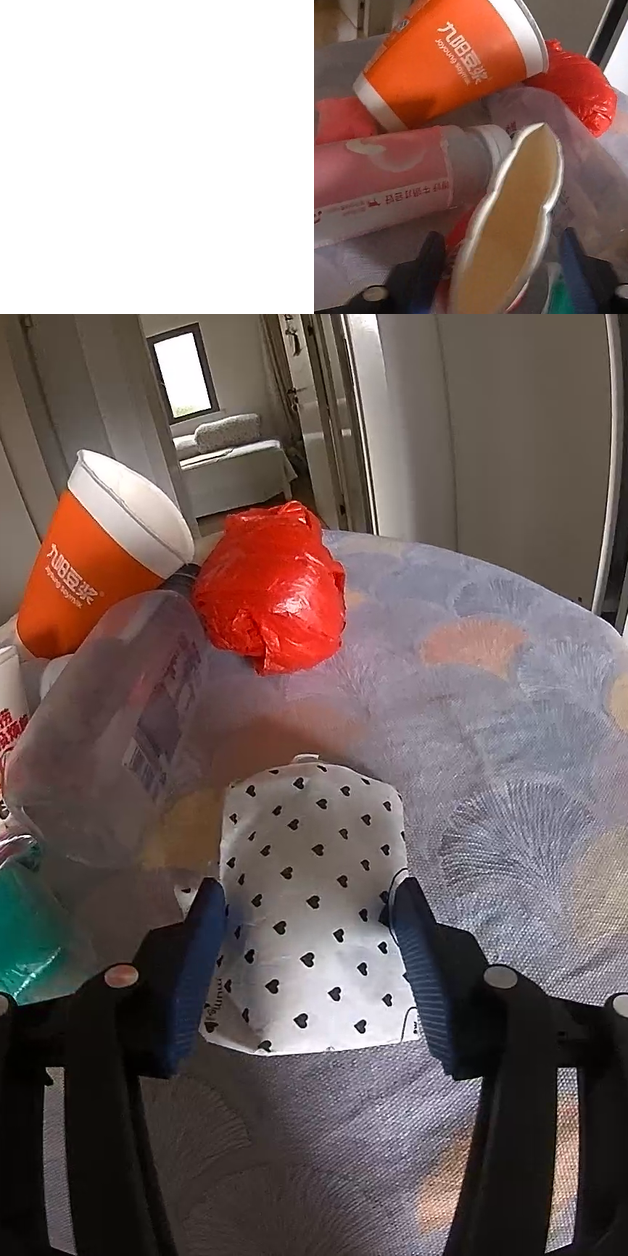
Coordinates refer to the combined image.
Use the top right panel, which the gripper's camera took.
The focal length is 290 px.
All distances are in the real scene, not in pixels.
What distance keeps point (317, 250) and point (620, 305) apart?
14.4 centimetres

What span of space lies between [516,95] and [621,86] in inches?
25.22

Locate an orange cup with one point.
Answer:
(452,40)

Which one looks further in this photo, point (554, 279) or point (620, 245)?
point (620, 245)

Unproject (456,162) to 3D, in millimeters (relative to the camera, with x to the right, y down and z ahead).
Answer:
(-7, 3, 148)

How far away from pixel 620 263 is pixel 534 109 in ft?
0.389

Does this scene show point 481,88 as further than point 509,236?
Yes

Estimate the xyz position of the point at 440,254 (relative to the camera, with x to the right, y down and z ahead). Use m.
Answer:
(-0.012, 0.037, 0.106)

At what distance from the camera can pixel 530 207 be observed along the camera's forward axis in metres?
0.100

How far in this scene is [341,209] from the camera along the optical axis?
4.73 inches

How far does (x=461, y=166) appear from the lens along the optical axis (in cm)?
14.9

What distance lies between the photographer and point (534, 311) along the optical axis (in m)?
0.137

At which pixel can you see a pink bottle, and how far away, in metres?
[332, 193], 0.118 metres

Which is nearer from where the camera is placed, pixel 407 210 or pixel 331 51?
pixel 407 210

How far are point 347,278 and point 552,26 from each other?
0.708 m

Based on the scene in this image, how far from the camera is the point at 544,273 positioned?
0.153 meters

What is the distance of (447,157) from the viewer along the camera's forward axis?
14.6 cm

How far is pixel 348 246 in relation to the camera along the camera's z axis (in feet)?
0.469

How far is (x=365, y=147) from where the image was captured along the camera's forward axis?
0.132 m
